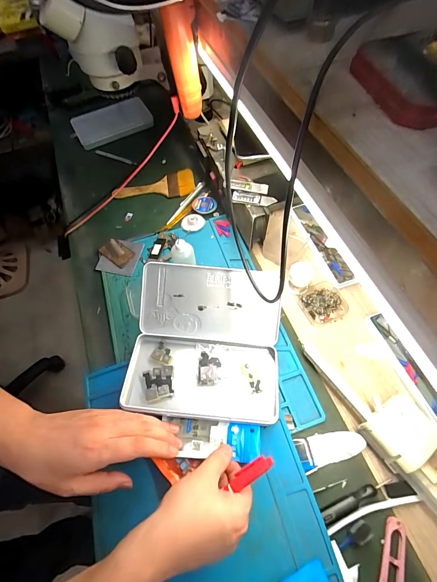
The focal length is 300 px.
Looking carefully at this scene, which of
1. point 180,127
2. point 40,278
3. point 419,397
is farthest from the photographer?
point 40,278

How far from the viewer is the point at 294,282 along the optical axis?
0.461 m

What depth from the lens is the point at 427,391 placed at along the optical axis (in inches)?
15.58

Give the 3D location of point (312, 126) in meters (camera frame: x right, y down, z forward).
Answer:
(0.068, -0.119, 0.217)

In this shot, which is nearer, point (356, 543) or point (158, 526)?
point (158, 526)

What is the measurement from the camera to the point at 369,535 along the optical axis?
12.47 inches

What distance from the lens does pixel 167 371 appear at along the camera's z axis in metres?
0.394

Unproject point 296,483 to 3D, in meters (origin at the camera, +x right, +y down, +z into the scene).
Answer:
(0.089, 0.220, 0.343)

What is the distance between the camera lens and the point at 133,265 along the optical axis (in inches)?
20.17

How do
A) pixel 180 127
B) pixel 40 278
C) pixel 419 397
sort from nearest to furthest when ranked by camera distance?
pixel 419 397
pixel 180 127
pixel 40 278

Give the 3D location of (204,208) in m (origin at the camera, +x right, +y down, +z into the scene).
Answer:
(-0.026, -0.156, 0.563)

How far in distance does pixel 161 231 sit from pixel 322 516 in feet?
1.545

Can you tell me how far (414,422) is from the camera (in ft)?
1.101

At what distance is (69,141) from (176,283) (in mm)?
486

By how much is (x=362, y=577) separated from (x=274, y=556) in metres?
0.094

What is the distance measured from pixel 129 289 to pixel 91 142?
15.59 inches

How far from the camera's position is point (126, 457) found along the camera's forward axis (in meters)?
0.298

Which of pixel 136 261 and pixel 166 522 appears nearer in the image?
pixel 166 522

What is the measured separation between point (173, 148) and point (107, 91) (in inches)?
6.30

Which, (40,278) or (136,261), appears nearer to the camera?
(136,261)

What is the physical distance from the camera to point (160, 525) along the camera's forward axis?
0.812 ft

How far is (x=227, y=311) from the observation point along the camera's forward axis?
423 mm

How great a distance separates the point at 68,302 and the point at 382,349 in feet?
4.487
